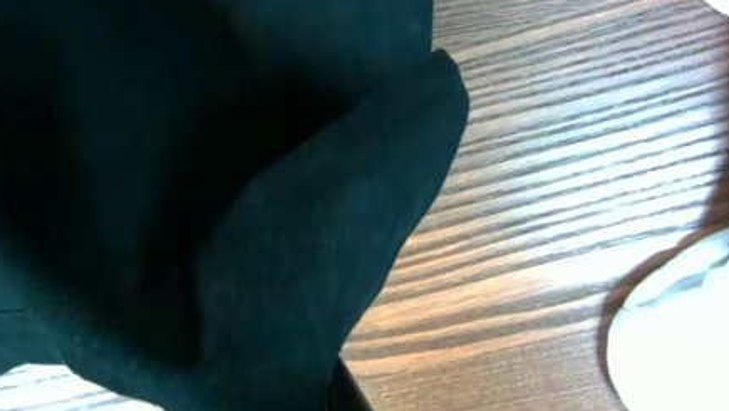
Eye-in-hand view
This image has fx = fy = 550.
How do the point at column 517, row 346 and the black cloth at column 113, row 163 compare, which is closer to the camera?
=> Pretty sure it's the black cloth at column 113, row 163.
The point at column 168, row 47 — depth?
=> It's about 20.8cm away.
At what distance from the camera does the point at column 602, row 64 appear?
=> That's 22.8cm.
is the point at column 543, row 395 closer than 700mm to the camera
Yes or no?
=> Yes.
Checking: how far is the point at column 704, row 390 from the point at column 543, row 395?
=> 7.6cm
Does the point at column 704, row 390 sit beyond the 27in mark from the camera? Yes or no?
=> No.
